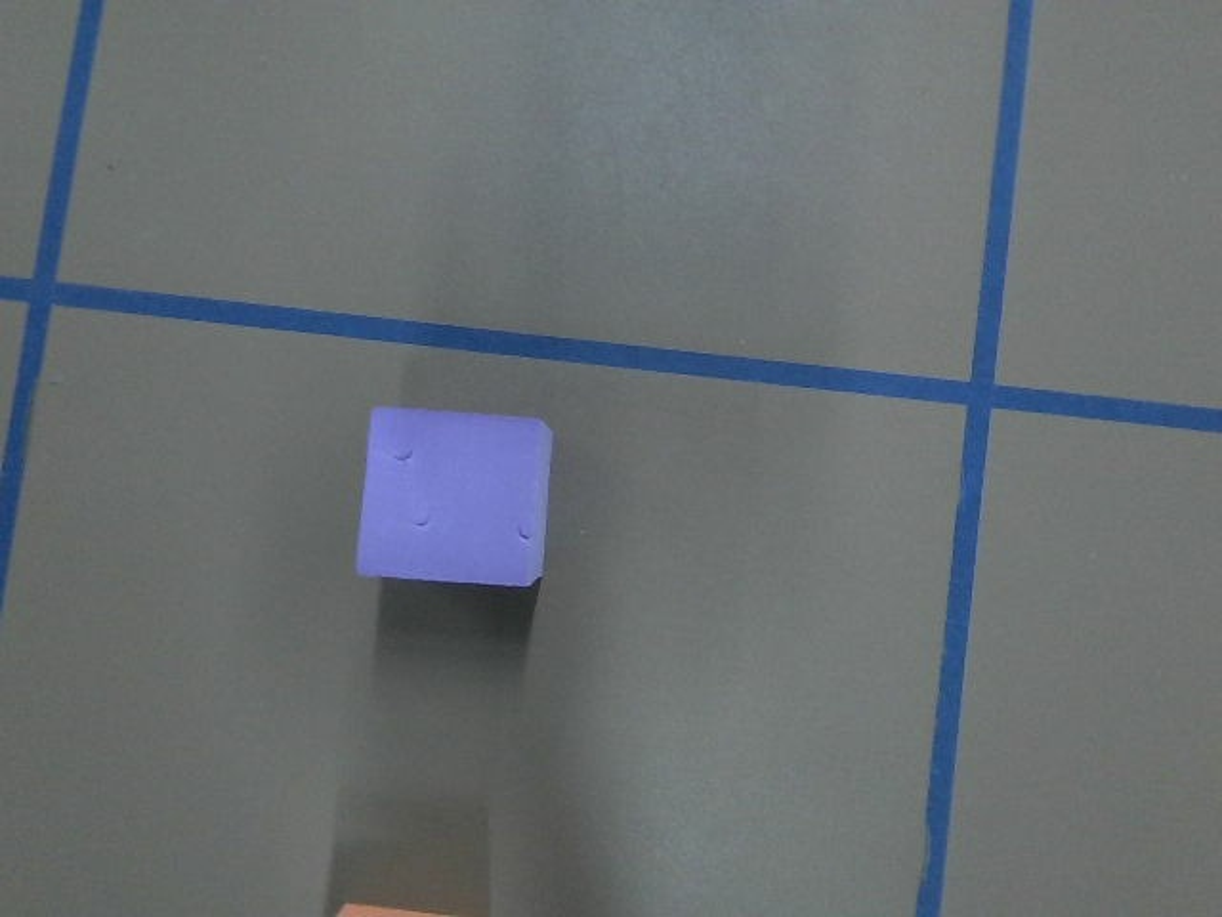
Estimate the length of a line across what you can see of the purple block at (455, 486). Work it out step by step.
True size ≈ 5.9 cm
Opposite edges: (448, 583), (461, 414)
Size in the image = √((461 - 448)² + (583 - 414)²) = 169 px
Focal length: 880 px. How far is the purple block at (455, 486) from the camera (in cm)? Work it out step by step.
Distance from the camera = focal length · true size / size in the image = 880 · 5.9 / 169 = 30.7 cm
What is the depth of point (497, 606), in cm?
36.8
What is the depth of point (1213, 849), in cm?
36.6
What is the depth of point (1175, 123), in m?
0.379
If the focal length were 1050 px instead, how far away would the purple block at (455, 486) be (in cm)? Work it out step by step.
Distance from the camera = focal length · true size / size in the image = 1050 · 5.9 / 169 = 36.7 cm
